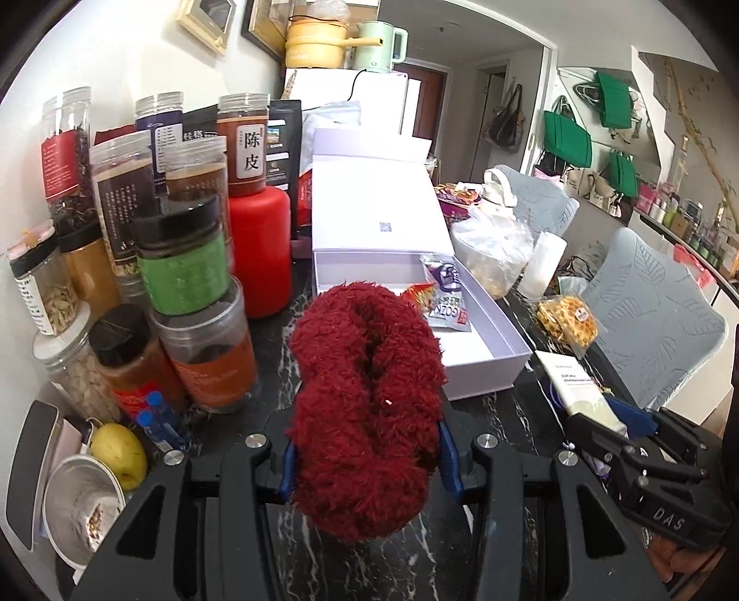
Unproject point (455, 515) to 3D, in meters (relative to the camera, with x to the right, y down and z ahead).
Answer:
(0.073, 0.170, 0.186)

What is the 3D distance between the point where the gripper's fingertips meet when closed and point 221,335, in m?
0.13

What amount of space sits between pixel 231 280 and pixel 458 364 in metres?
0.21

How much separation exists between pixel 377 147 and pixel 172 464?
0.55m

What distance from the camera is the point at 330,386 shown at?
0.09 m

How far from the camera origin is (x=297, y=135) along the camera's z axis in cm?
35.8

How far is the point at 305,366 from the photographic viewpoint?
0.313ft

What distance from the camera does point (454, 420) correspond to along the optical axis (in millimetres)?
89

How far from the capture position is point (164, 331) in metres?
0.17

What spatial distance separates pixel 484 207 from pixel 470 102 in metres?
3.07

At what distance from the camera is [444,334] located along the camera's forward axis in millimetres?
363

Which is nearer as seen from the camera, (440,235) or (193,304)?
(193,304)

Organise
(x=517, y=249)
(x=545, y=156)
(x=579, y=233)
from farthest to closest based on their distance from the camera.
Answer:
(x=579, y=233) → (x=545, y=156) → (x=517, y=249)

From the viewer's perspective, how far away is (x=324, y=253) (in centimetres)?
38.7

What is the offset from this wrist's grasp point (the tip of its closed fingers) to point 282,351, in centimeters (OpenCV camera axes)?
(-9.6, 0.9, 18.0)

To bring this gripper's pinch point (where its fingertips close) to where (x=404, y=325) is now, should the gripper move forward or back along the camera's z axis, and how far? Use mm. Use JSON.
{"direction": "back", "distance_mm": 20}

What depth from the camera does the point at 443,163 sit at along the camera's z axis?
10.752 ft

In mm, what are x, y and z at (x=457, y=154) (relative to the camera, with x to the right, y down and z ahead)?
(1094, -1942, 2974)

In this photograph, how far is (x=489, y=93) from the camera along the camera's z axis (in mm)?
2190

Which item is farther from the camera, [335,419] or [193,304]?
[193,304]

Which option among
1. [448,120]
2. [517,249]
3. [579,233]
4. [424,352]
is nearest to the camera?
[424,352]

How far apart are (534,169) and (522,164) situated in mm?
95

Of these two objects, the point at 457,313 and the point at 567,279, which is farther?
the point at 567,279

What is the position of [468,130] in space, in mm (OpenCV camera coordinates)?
(1176, -2128, 2666)

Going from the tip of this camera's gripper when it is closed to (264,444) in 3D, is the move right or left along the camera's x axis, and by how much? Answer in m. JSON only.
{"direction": "left", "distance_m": 0.031}

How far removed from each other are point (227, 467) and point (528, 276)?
1.769 feet

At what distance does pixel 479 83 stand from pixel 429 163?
276.6 cm
